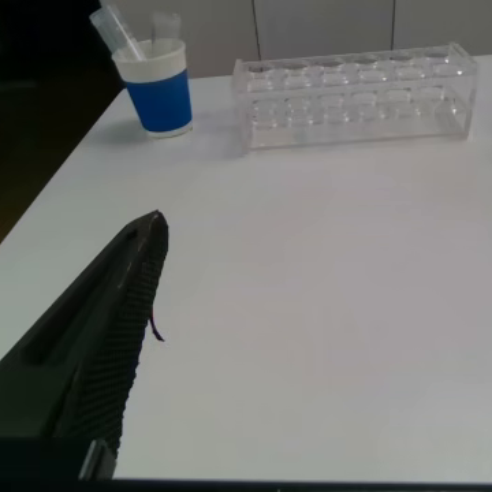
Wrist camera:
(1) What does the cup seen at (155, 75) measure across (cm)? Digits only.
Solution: 6.8
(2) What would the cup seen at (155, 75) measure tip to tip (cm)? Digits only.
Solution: 10.9
